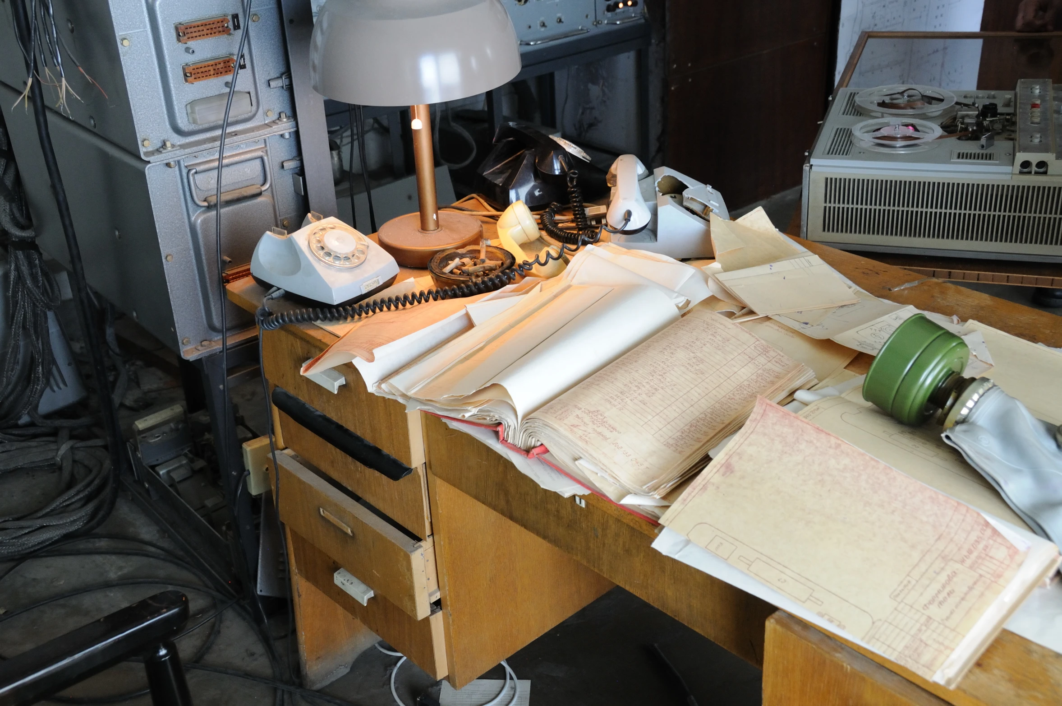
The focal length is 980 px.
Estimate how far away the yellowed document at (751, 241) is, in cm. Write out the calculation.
Edges: (718, 262), (796, 247)
Real size ~ 10.7 cm
Size in pixels = sqrt((796 - 718)**2 + (262 - 247)**2) = 79 px
Depth = focal length * real size / size in pixels = 980 * 10.7 / 79 = 132.7 cm
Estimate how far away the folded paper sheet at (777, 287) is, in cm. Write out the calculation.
Edges: (715, 277), (857, 301)
Real size ~ 18.0 cm
Size in pixels = sqrt((857 - 715)**2 + (301 - 277)**2) = 144 px
Depth = focal length * real size / size in pixels = 980 * 18.0 / 144 = 122.5 cm
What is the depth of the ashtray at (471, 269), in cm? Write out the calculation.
Edges: (430, 271), (512, 255)
Real size ~ 11.8 cm
Size in pixels = sqrt((512 - 430)**2 + (271 - 255)**2) = 84 px
Depth = focal length * real size / size in pixels = 980 * 11.8 / 84 = 137.7 cm
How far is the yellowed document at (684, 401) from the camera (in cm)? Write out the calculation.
Edges: (520, 438), (813, 372)
Real size ~ 29.8 cm
Size in pixels = sqrt((813 - 520)**2 + (438 - 372)**2) = 300 px
Depth = focal length * real size / size in pixels = 980 * 29.8 / 300 = 97.3 cm
